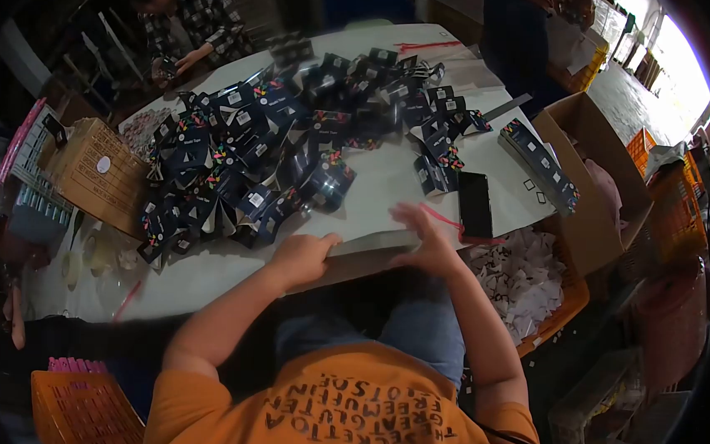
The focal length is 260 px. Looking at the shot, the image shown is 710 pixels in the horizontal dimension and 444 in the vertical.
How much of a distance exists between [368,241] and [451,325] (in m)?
0.249

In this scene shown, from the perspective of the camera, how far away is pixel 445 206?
0.515 metres

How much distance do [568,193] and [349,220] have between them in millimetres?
562

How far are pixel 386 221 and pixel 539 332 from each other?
2.243ft

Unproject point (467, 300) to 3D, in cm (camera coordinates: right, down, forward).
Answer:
(18.0, 12.3, 36.2)

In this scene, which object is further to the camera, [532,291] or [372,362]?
[532,291]

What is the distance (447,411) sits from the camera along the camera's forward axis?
22.8cm

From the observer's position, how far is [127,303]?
0.454m

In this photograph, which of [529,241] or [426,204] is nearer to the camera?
[426,204]

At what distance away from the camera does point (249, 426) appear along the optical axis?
0.168m

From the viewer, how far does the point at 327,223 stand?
1.700 feet

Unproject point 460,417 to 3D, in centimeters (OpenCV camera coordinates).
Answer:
(13.0, 23.0, 21.8)

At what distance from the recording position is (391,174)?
1.809 ft

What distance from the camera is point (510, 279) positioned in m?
0.781

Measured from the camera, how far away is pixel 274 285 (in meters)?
0.356

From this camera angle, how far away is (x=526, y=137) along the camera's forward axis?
20.31 inches

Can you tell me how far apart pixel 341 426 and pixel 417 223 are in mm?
319

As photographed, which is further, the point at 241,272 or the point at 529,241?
the point at 529,241

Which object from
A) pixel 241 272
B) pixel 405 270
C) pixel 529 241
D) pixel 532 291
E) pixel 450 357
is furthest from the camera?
pixel 529 241

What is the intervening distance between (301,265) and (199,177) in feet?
1.048

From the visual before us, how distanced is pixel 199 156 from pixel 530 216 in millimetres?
736

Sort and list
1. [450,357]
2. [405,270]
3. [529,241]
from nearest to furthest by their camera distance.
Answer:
1. [450,357]
2. [405,270]
3. [529,241]

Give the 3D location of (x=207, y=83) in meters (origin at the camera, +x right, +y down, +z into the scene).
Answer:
(-0.528, -0.512, 0.715)
